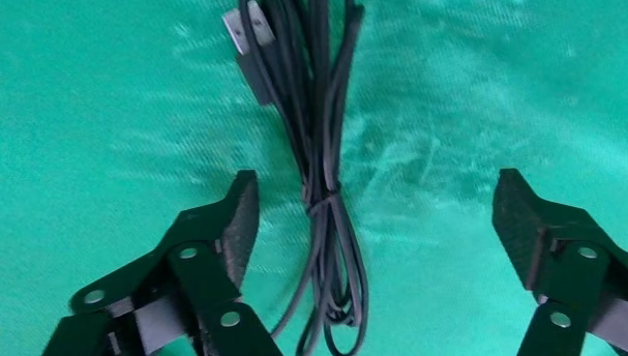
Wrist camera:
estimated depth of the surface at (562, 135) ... 15 cm
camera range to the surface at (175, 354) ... 17 cm
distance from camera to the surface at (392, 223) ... 16 cm
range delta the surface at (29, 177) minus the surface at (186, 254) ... 3 cm
